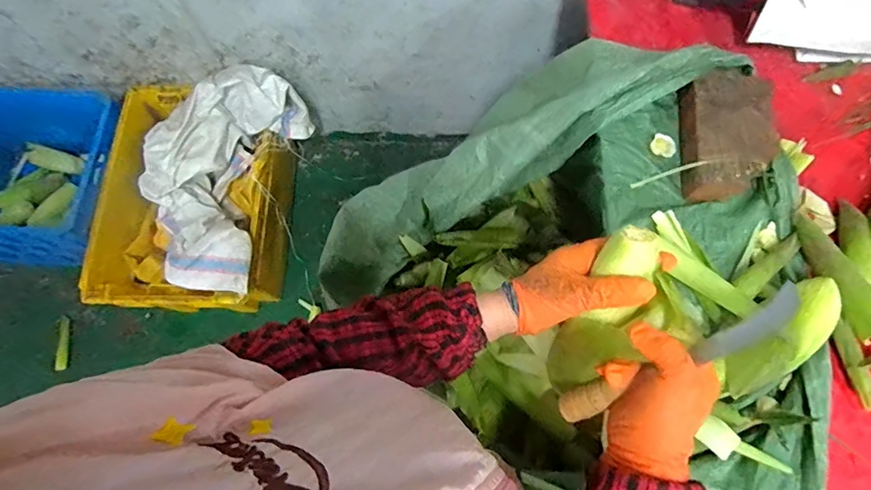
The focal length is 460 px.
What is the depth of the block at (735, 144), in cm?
63.9
